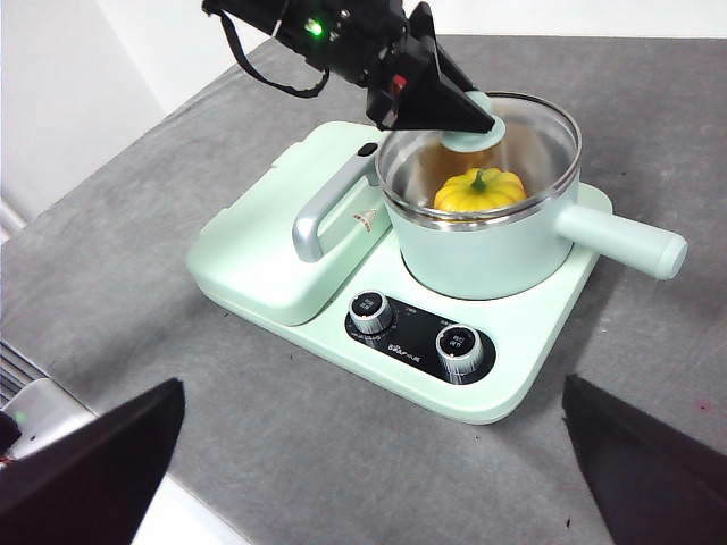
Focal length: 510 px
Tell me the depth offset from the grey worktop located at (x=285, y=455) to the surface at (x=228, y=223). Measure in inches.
Around 3.7 inches
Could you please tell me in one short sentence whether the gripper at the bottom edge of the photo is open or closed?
The gripper is open.
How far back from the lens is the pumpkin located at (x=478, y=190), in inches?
Around 17.1 inches
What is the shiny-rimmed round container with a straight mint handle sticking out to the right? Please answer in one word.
Pot
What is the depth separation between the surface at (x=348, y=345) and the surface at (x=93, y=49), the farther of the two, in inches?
Around 36.9 inches
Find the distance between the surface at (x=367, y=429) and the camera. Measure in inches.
Around 17.0 inches
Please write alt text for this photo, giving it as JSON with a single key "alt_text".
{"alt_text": "A mint-green cooker with a pot on a grey worktop, as a black robotic gripper reaches over the pot."}
